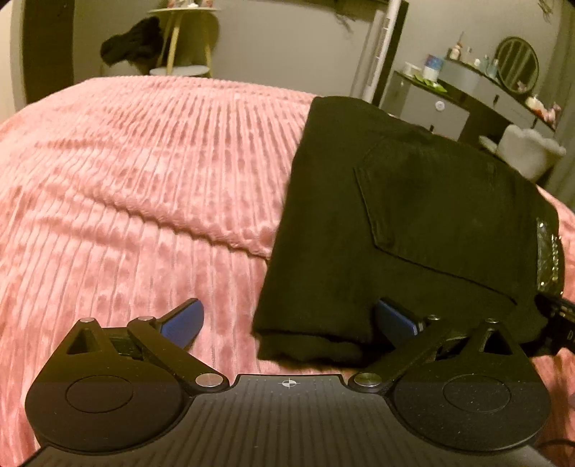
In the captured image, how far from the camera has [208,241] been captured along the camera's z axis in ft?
0.584

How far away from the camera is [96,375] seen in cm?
5.2

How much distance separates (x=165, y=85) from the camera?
393mm

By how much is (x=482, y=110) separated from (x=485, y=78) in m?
0.245

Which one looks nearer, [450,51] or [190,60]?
[450,51]

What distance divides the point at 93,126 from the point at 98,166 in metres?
0.114

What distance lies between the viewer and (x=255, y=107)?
1.174ft

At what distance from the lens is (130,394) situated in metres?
0.050

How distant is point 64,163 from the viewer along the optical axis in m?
0.203

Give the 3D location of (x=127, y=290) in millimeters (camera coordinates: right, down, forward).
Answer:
(-94, 28, 139)

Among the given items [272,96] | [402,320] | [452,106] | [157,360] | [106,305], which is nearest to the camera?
[157,360]

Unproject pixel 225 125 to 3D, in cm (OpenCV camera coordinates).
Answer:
(-7.3, -13.9, 29.7)

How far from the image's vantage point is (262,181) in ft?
0.760

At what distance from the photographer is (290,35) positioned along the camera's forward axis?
62.23 inches

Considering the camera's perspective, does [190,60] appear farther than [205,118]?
Yes

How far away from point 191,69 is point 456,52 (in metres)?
1.950

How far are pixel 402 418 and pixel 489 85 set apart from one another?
1.955m

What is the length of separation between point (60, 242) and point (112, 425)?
0.170 meters

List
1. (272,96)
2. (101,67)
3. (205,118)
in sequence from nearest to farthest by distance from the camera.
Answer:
(205,118), (272,96), (101,67)

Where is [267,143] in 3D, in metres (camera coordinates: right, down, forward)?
(-0.020, -0.108, 0.282)

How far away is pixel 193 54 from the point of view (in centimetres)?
166.8

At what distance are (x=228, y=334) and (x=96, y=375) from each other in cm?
8.7

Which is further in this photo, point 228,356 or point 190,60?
point 190,60
